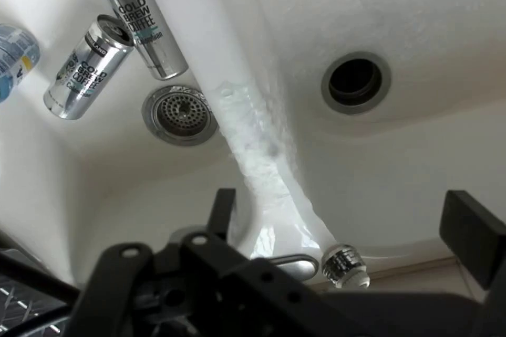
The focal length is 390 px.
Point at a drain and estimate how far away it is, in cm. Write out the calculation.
Location: (178, 117)
Endpoints: (164, 88), (192, 145)
Apparent size = √((192 - 164)² + (145 - 88)²) = 64 px
True size ≈ 10.8 cm
Depth = focal length × true size / apparent size = 390 × 10.8 / 64 = 65.8 cm
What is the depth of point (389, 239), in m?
0.53
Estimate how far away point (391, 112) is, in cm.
67.4
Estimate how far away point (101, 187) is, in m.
0.68
